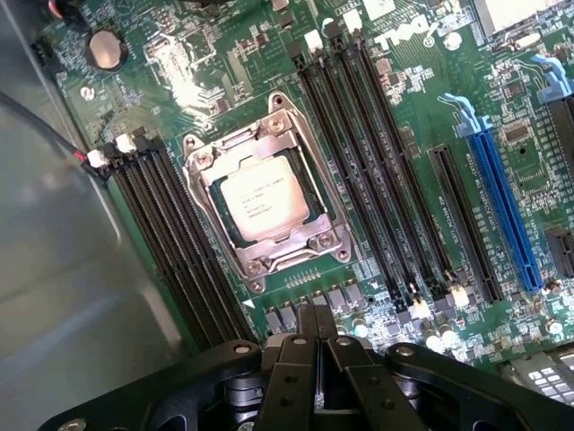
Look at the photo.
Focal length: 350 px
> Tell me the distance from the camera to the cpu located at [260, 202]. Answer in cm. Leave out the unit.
20.1
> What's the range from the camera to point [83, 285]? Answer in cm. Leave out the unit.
18.1
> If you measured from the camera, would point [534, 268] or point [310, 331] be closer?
point [310, 331]
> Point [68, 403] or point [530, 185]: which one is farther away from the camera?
point [530, 185]
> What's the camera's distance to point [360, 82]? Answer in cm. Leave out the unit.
18.4
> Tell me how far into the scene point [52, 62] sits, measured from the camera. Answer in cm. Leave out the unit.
20.6
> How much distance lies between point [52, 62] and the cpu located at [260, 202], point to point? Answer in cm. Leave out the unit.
14.9
